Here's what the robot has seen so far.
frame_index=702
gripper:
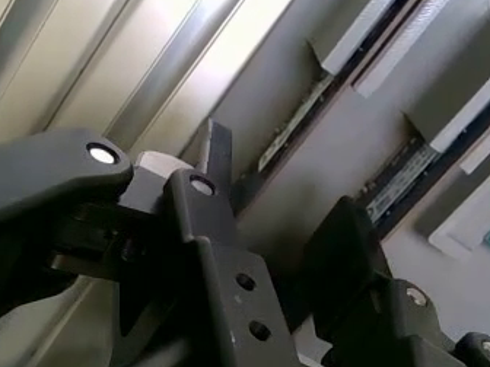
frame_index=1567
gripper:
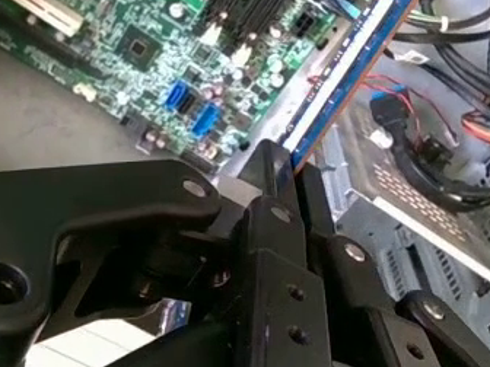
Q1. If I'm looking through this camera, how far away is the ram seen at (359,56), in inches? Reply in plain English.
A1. I'd estimate 6.0 in.

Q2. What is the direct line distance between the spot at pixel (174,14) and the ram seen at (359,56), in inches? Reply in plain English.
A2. Close to 8.3 in.

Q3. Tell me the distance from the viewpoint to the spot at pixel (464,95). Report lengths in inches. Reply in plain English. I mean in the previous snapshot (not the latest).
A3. The spot at pixel (464,95) sits about 5.7 in away.

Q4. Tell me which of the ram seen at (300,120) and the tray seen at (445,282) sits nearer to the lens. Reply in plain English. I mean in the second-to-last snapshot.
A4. The closer one is the ram.

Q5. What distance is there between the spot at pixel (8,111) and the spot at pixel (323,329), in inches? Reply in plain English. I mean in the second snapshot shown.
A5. Best guess: 10.8 in.

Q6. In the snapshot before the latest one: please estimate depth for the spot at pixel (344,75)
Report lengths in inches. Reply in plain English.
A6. Around 5.5 in.

